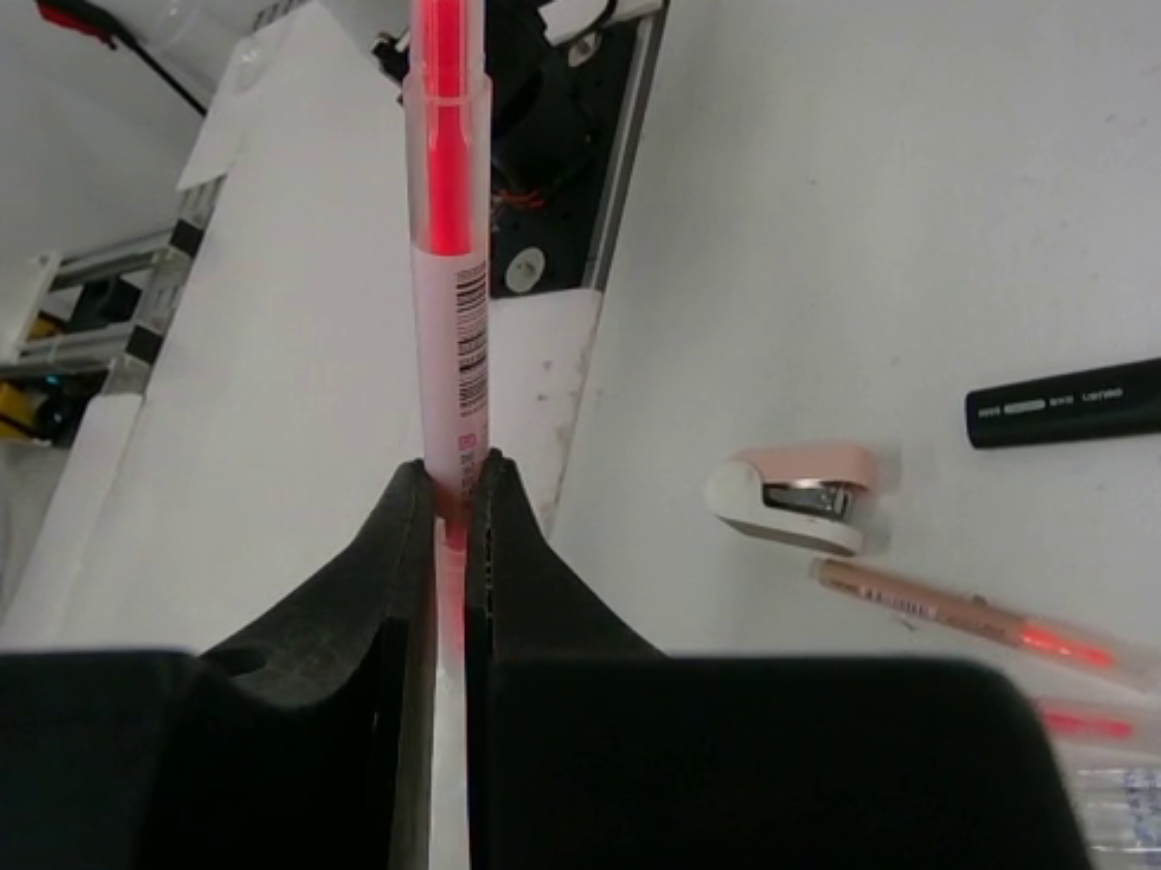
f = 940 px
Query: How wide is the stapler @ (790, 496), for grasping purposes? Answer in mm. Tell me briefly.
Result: A grasp on the stapler @ (790, 496) requires a jaw opening of about 39 millimetres.
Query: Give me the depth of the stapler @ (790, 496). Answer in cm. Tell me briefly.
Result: The range from the camera to the stapler @ (790, 496) is 38 centimetres.
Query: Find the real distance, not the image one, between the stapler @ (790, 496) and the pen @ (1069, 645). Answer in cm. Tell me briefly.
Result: As the crow flies, the stapler @ (790, 496) to the pen @ (1069, 645) is 11 centimetres.
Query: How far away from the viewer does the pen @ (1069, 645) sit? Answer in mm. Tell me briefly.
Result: Seen from the camera, the pen @ (1069, 645) lies at a depth of 314 millimetres.
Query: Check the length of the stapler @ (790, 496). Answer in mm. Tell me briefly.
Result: The maximum extent of the stapler @ (790, 496) is roughly 57 millimetres.
